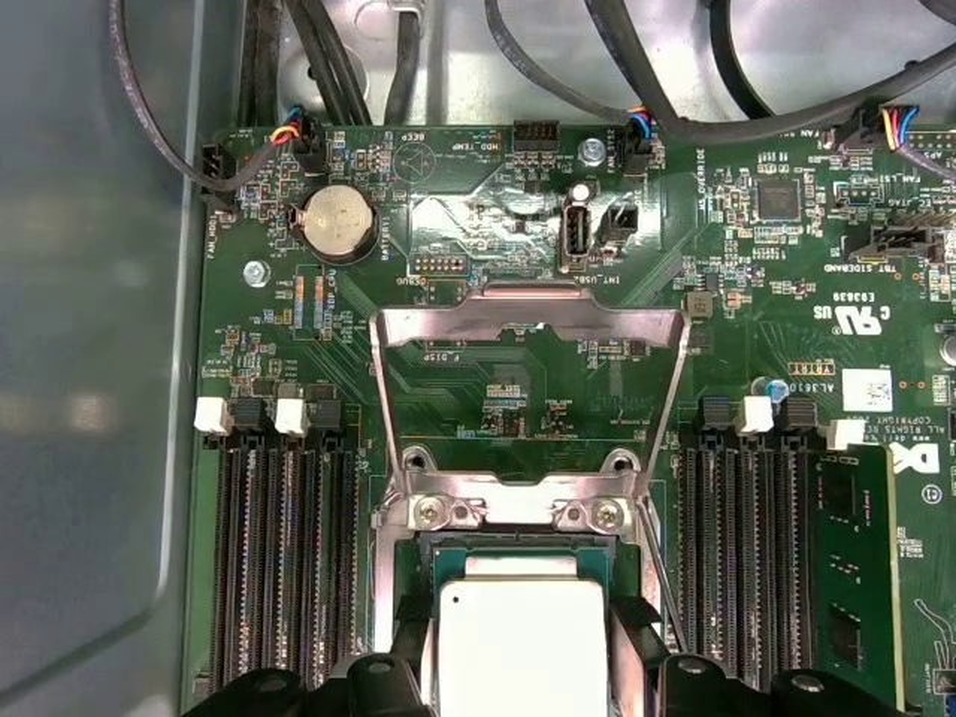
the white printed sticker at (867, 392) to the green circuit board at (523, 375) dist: 9 cm
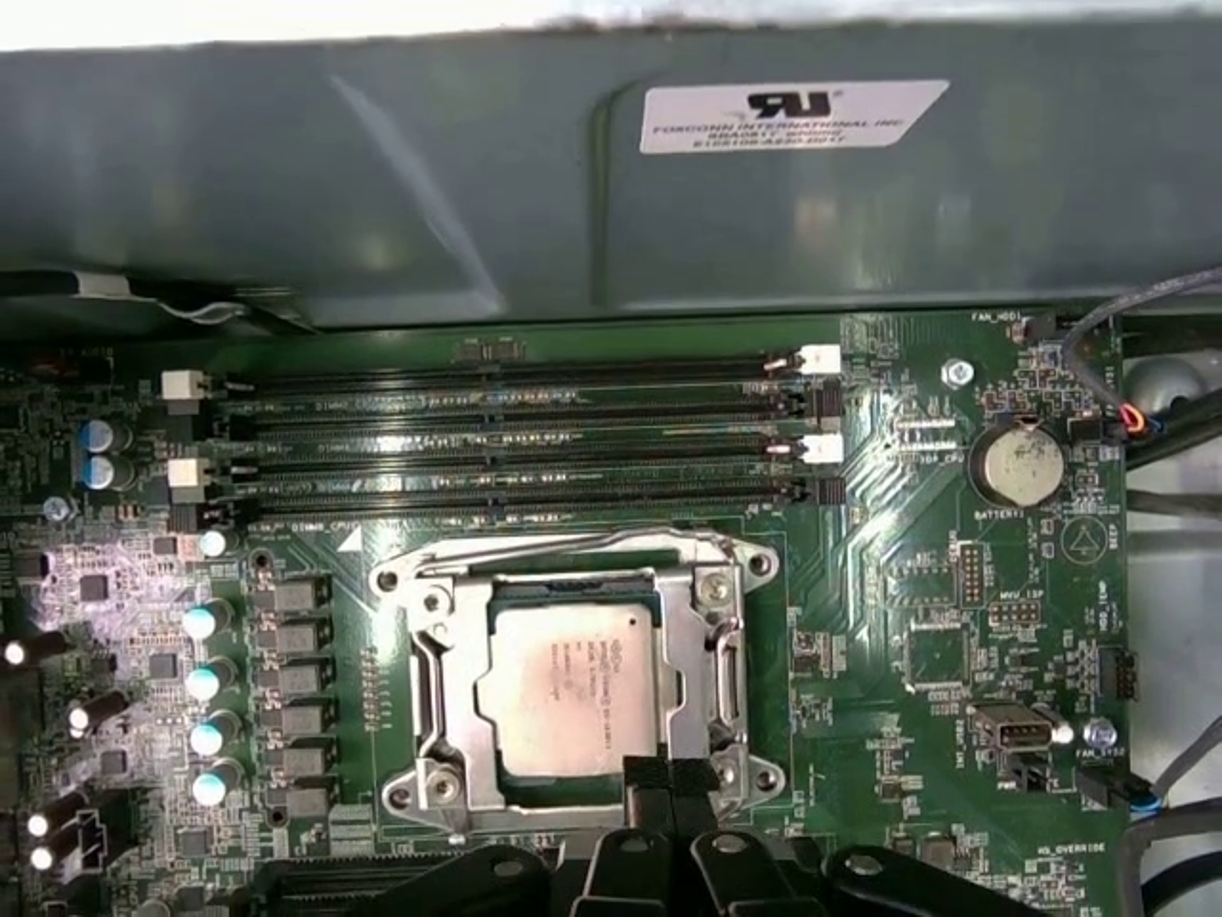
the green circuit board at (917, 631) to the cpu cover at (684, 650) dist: 6 cm
